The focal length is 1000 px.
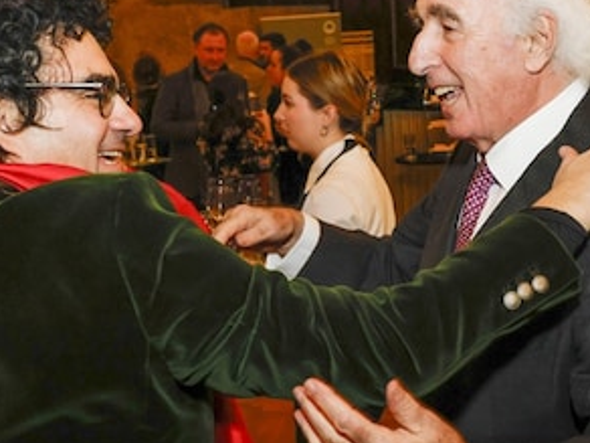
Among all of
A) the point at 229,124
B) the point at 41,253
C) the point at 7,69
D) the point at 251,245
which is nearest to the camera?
the point at 41,253

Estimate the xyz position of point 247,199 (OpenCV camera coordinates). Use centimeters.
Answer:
(-13, -6, 282)

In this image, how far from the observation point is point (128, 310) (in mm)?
1136

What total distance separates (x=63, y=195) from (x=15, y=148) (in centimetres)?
33

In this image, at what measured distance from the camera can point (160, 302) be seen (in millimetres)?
1136

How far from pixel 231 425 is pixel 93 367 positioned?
17.7 inches

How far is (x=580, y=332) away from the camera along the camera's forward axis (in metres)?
1.34

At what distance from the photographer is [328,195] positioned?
3.27 metres

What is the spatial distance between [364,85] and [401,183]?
3.97m

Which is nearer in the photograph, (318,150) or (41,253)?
(41,253)

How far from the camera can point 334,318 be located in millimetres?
1197

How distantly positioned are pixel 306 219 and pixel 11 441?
1058mm

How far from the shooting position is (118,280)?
1.13 m

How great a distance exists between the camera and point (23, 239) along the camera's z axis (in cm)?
112

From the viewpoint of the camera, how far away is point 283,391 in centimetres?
118

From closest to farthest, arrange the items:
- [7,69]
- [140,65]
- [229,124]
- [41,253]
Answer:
[41,253] < [7,69] < [229,124] < [140,65]

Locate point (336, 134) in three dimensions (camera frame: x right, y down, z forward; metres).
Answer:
(0.15, -0.30, 3.50)

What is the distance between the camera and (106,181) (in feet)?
3.74

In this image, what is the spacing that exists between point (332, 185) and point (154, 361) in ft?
7.10

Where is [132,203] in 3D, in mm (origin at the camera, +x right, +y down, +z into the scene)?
(-182, -20, 1133)

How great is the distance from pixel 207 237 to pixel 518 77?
671mm

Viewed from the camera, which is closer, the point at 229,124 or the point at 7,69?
the point at 7,69

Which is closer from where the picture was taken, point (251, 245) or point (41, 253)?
point (41, 253)
